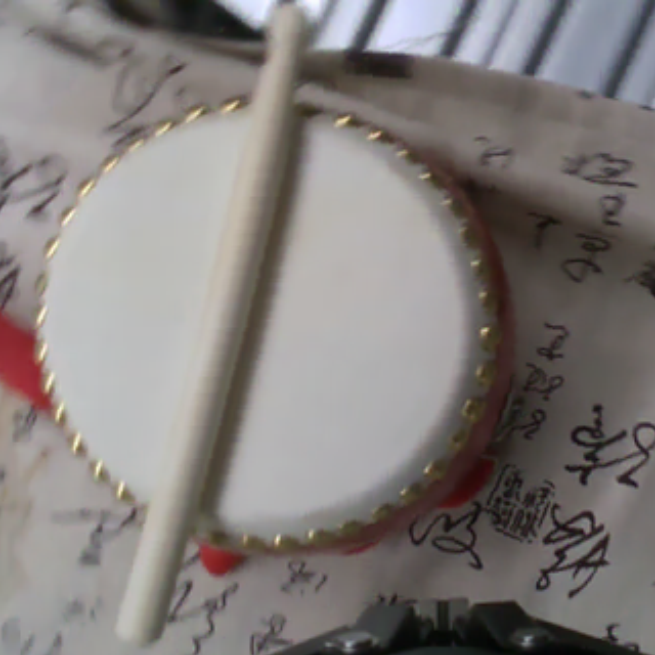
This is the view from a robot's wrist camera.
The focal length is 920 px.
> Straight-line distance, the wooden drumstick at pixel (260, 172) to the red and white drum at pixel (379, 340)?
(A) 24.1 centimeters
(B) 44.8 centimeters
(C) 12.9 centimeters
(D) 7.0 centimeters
D
